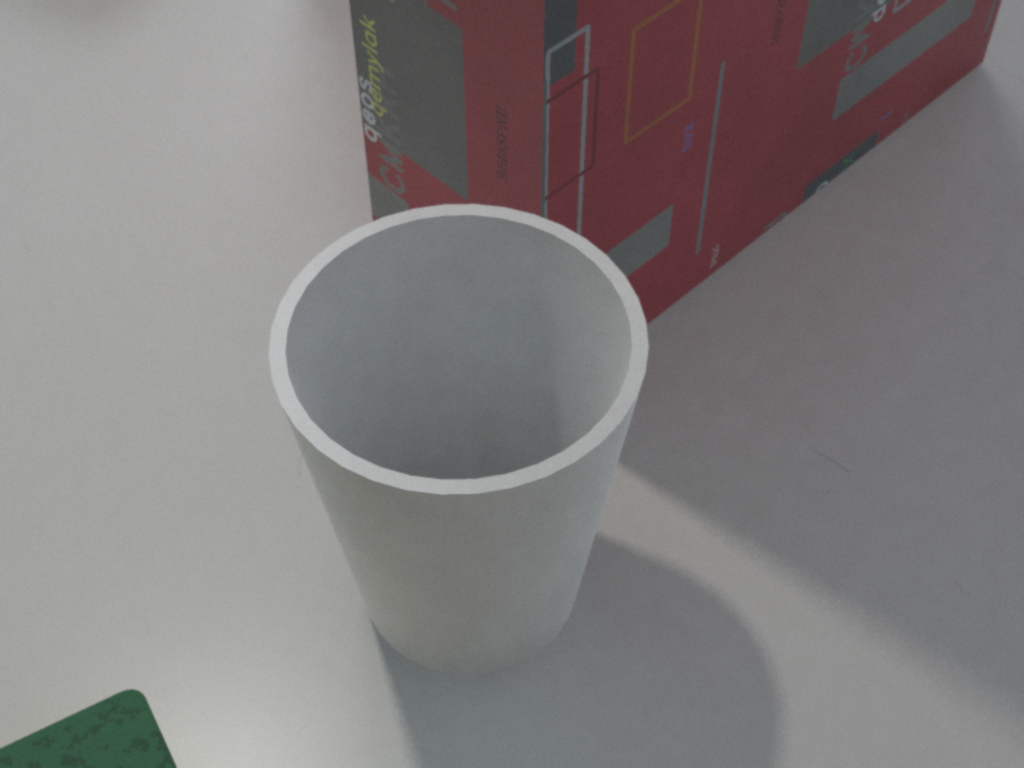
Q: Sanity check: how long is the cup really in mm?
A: 93 mm.
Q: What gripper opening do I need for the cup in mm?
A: 65 mm.
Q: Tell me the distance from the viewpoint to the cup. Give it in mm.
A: 326 mm.
